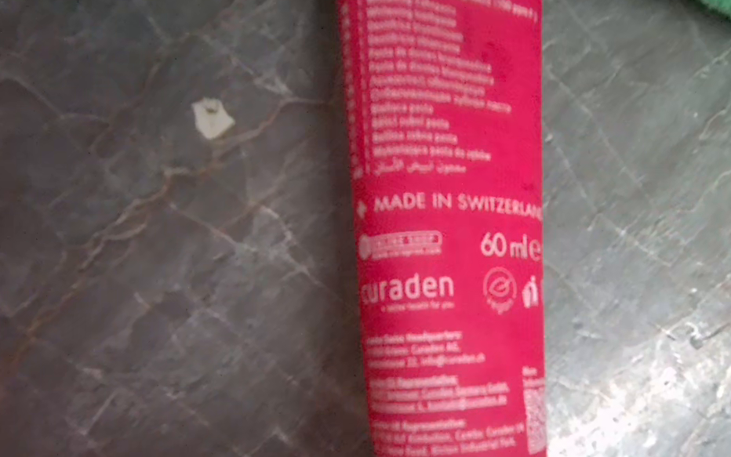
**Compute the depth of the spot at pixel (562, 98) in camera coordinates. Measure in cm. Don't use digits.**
eleven centimetres

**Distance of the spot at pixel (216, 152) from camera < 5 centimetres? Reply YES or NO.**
NO

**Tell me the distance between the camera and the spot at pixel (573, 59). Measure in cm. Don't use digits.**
eleven centimetres

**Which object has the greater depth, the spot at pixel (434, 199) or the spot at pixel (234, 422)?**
the spot at pixel (234, 422)

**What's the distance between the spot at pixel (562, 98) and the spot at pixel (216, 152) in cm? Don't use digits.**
seven centimetres

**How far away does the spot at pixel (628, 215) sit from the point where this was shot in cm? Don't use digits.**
eleven centimetres

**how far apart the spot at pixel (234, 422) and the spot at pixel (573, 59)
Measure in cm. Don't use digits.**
ten centimetres

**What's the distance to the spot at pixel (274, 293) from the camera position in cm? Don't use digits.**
eleven centimetres

